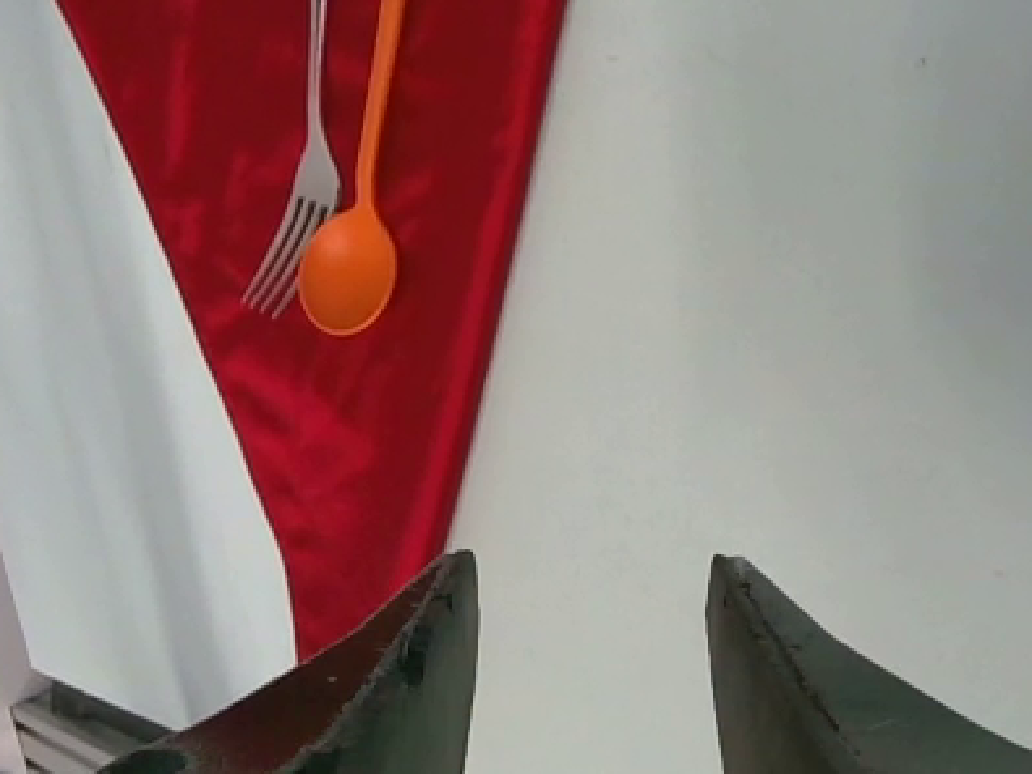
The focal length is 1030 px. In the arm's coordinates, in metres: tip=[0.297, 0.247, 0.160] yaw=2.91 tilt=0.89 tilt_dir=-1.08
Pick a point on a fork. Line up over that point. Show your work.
Fork: pixel (317, 90)
Spot straight below the gripper: (956, 413)
Error right in the image ≈ -0.231 m
Error up in the image ≈ 0.089 m
Image right, in the arm's axes = (cos(yaw), sin(yaw)) = (cos(2.91), sin(2.91)) = (-0.973, 0.230)
Image up, in the arm's axes = (-sin(yaw), cos(yaw)) = (-0.230, -0.973)
Move = error right · image right + error up · image up = -0.231 · (-0.973, 0.230) + 0.089 · (-0.230, -0.973) = (0.204, -0.140) m
Target = tip + move = (0.297, 0.247) + (0.204, -0.140) = (0.501, 0.107) m
Distance to move = √(0.204² + (-0.140)²) = 0.247 m
Lined up before moving (within 0.02 m)? 0.247 ≥ 0.02, so no
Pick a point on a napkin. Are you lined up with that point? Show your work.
Napkin: pixel (458, 220)
Spot straight below the gripper: (956, 413)
Error right in the image ≈ -0.166 m
Error up in the image ≈ 0.044 m
Image right, in the arm's axes = (cos(yaw), sin(yaw)) = (cos(2.91), sin(2.91)) = (-0.973, 0.230)
Image up, in the arm's axes = (-sin(yaw), cos(yaw)) = (-0.230, -0.973)
Move = error right · image right + error up · image up = -0.166 · (-0.973, 0.230) + 0.044 · (-0.230, -0.973) = (0.151, -0.081) m
Target = tip + move = (0.297, 0.247) + (0.151, -0.081) = (0.448, 0.166) m
Distance to move = √(0.151² + (-0.081)²) = 0.171 m
Lined up (within 0.02 m)? 0.171 ≥ 0.02, so no
